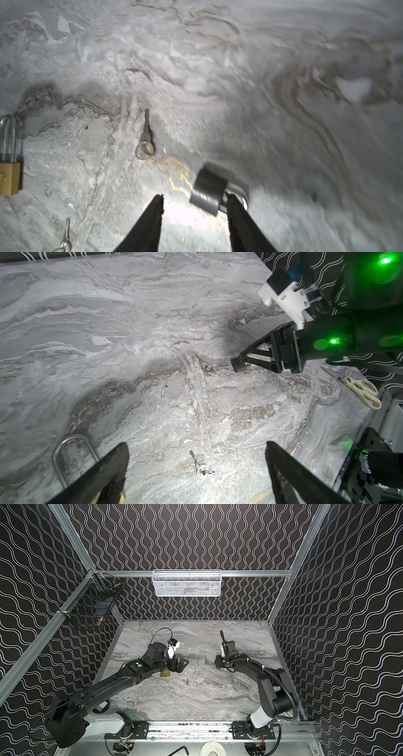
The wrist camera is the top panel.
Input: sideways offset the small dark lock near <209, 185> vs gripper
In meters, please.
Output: Right by 0.016 m
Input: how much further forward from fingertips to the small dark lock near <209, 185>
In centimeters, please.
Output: ~3.1 cm
